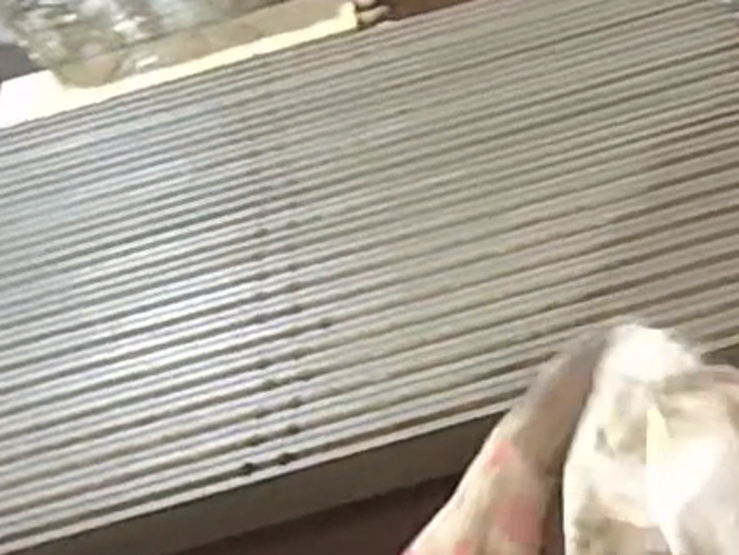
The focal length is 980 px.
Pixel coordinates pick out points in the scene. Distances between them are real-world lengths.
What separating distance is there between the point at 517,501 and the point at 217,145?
45.5 cm

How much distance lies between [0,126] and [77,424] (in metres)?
0.30

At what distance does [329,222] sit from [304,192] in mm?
32

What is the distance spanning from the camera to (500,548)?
0.26m

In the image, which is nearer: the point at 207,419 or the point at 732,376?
the point at 732,376

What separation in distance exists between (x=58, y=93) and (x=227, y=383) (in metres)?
0.33

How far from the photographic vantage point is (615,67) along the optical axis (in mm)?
616

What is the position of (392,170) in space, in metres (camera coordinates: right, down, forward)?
(0.015, -0.069, 0.631)

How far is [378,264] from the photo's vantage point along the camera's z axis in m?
0.59

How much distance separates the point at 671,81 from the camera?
60.0 centimetres

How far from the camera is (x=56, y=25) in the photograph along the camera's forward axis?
777 millimetres

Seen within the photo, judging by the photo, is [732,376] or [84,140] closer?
[732,376]

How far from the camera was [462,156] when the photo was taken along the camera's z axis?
0.62 m

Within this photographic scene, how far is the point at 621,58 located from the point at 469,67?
0.10 meters

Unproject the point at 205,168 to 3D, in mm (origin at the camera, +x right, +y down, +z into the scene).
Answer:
(-105, -73, 662)

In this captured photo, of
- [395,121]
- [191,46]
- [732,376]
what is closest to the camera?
[732,376]

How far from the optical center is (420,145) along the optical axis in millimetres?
634

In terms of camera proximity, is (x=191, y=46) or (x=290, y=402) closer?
(x=290, y=402)

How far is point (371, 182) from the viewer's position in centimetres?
63.0

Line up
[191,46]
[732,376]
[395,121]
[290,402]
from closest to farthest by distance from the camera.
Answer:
[732,376] < [290,402] < [395,121] < [191,46]

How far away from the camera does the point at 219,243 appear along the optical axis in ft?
2.07

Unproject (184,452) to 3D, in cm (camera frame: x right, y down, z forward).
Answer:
(-9.4, 9.0, 55.4)

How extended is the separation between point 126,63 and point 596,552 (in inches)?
24.98
